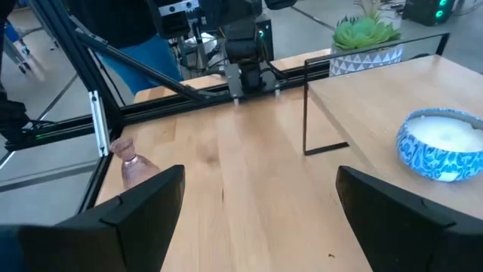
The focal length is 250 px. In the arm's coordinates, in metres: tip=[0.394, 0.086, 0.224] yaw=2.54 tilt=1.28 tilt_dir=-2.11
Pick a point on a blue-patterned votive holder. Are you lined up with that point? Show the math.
Blue-patterned votive holder: at (441, 143)
Going straight down, the gripper lands: below the picture
Gap right in the picture ≈ 0.132 m
Gap up in the picture ≈ 0.068 m
Picture right, in the arm's axes = (cos(yaw), sin(yaw)) = (cos(2.54), sin(2.54)) = (-0.824, 0.566)
Picture up, in the arm's axes = (-sin(yaw), cos(yaw)) = (-0.566, -0.824)
Move = gap right × picture right + gap up × picture up = 0.132 × (-0.824, 0.566) + 0.068 × (-0.566, -0.824) = (-0.147, 0.019) m
New position = tip + move = (0.394, 0.086) + (-0.147, 0.019) = (0.247, 0.105) m
Distance to move = √((-0.147)² + 0.019²) = 0.148 m
Lined up (within 0.02 m)? 0.148 ≥ 0.02, so no
